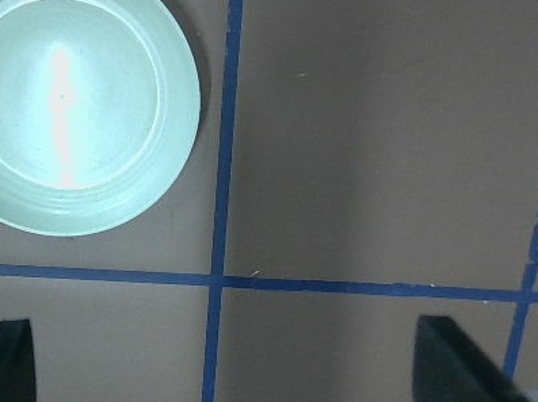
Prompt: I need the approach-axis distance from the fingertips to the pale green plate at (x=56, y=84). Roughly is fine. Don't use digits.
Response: Thirty centimetres

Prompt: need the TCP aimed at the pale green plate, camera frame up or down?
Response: Up

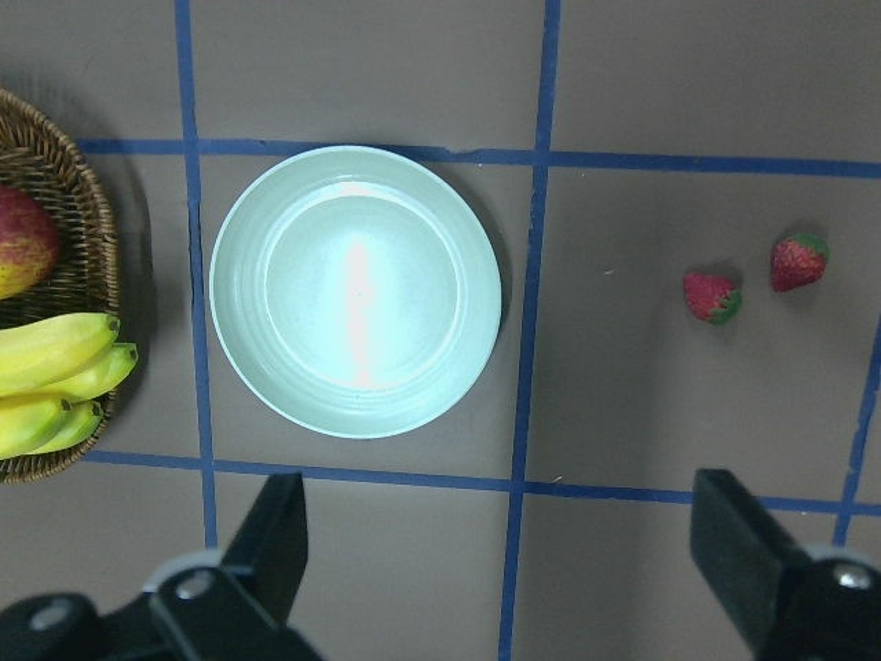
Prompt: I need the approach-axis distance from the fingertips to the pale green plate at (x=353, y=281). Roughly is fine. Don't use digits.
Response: Twenty-nine centimetres

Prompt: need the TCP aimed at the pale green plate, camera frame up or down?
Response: Up

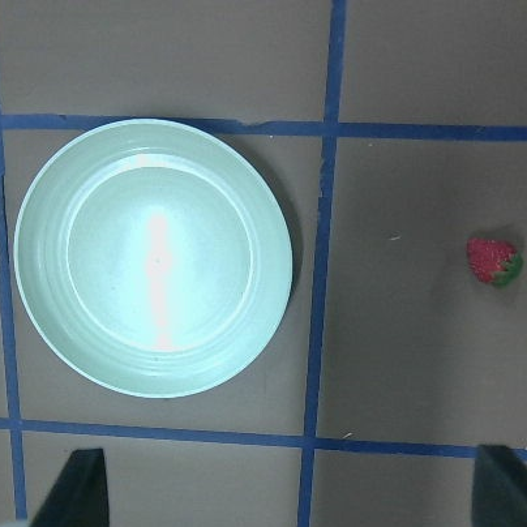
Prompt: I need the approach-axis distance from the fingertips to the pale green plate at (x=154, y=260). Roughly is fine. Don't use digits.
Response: Twenty-nine centimetres

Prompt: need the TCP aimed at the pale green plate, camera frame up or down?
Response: Up

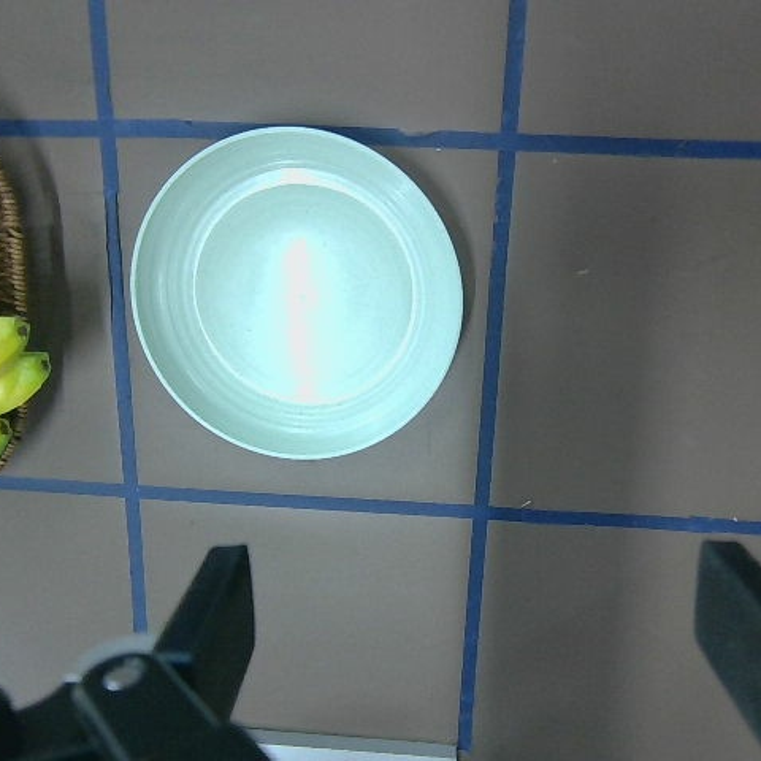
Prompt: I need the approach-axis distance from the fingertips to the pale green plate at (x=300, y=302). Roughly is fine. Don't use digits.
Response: Thirty-one centimetres

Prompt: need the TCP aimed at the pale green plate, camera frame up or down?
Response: Up

